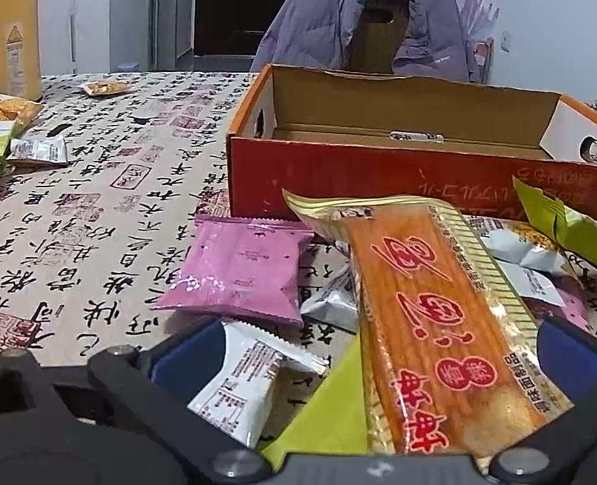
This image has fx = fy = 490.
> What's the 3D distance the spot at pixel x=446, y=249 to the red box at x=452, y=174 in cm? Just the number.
8.1
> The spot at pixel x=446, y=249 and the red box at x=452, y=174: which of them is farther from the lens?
red box at x=452, y=174
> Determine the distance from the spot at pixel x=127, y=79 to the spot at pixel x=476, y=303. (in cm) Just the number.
67.0
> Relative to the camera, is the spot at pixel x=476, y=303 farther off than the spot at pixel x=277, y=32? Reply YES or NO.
NO
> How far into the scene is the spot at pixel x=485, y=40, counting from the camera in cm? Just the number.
204.8
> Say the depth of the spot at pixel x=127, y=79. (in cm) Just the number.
70.2
